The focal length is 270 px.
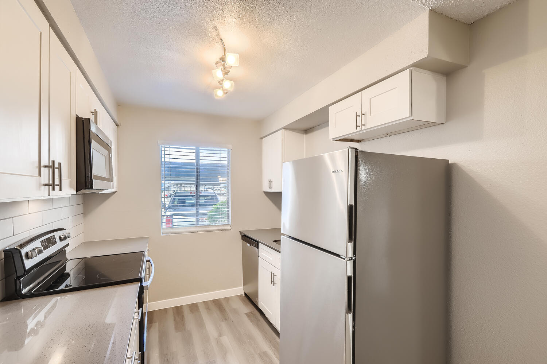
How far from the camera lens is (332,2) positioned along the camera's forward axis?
1403mm

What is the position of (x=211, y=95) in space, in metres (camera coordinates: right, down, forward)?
(-0.64, -0.89, 2.76)

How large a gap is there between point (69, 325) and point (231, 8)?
169 cm

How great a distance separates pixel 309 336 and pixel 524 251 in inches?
49.3

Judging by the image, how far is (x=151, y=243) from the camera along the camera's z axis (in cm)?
321

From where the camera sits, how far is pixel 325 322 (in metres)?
1.52

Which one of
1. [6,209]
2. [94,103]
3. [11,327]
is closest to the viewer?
[11,327]

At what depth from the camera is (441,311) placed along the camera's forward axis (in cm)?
161

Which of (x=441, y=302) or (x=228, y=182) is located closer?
(x=441, y=302)

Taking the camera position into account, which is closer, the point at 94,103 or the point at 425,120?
the point at 425,120

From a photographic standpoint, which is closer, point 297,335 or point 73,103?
point 73,103

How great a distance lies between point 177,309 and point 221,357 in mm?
1146

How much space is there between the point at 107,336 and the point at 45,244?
94 centimetres

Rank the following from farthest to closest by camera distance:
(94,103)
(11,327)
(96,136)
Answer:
(94,103) → (96,136) → (11,327)

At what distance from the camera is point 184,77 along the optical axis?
229 centimetres

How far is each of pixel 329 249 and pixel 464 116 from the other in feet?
3.70

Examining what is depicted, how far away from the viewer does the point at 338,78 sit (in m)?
2.14

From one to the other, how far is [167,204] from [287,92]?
1.99m

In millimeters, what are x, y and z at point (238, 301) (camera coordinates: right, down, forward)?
(-448, 1524, 3396)

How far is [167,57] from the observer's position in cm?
196

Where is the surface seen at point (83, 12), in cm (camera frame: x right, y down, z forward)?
(-104, -93, 146)

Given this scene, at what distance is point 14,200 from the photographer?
2.87ft

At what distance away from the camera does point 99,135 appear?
171cm
